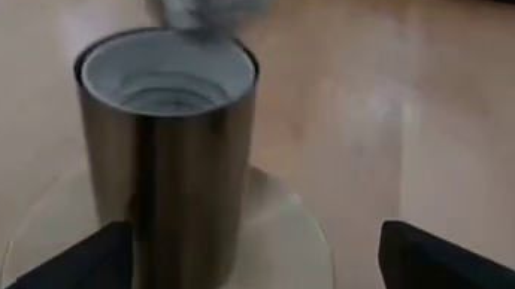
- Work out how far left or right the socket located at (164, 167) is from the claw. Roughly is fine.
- Left 2 centimeters.
